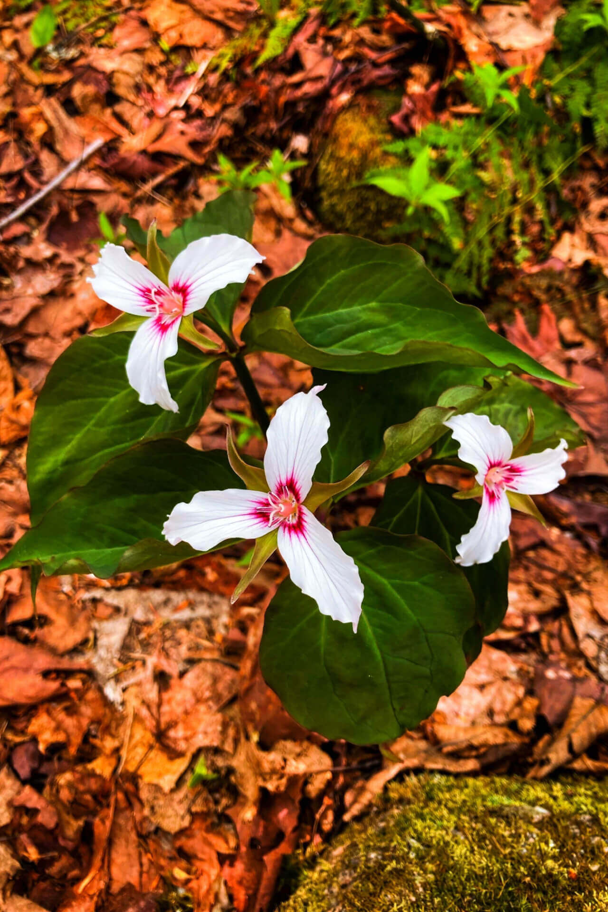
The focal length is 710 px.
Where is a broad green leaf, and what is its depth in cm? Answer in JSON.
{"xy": [374, 314], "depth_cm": 38.5}
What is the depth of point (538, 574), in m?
0.560
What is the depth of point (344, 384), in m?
0.408
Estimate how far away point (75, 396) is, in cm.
41.1
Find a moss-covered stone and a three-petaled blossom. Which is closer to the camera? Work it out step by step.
Moss-covered stone: pixel (352, 168), depth: about 65.0 cm
Three-petaled blossom: pixel (281, 512), depth: about 33.1 cm
Depths: 33.1 < 65.0
Closer to the camera: three-petaled blossom
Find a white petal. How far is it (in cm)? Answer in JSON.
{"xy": [322, 568], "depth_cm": 31.1}
